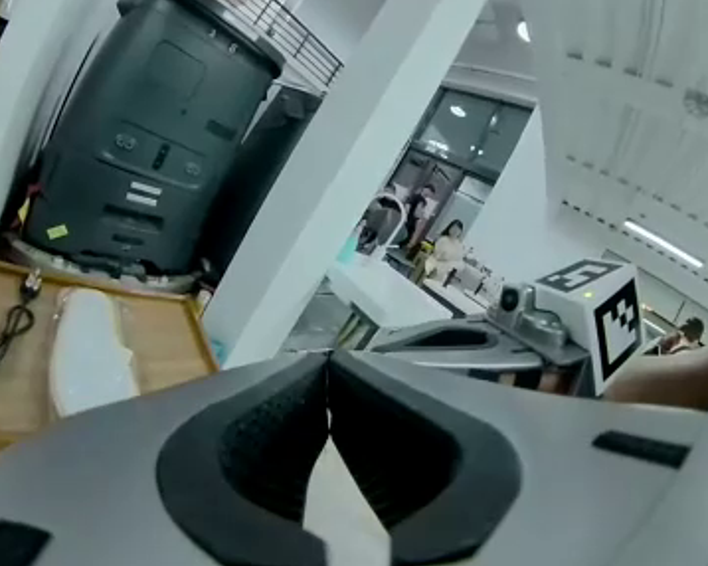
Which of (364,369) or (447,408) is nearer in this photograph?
(447,408)

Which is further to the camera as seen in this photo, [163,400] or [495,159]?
[495,159]

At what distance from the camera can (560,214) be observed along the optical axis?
476.9cm

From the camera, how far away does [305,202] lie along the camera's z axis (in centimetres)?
84.7

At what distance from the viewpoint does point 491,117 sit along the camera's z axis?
5733 mm

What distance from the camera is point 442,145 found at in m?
6.277

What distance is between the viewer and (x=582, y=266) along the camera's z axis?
21.7 cm

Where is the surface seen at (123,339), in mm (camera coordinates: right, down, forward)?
(-360, 107, 405)

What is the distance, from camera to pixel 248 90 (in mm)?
798

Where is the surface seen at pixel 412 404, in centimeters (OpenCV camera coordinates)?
(1.6, 3.3, 8.1)

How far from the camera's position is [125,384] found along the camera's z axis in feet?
1.042

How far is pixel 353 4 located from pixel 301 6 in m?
1.065

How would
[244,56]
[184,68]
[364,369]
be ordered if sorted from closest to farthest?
1. [364,369]
2. [184,68]
3. [244,56]

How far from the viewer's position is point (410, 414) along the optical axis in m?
0.080

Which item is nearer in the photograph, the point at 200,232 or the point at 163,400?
the point at 163,400

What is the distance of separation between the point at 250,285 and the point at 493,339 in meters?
0.847

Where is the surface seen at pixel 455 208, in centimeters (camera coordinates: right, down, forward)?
(217.1, -150.2, 601.3)

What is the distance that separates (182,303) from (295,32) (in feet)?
21.241

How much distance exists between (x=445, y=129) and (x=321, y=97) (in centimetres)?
629.3

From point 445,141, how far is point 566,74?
4707 millimetres

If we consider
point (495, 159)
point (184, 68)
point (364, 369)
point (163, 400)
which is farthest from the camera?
point (495, 159)

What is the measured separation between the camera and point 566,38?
1468 millimetres

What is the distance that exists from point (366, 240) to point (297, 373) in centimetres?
134.4
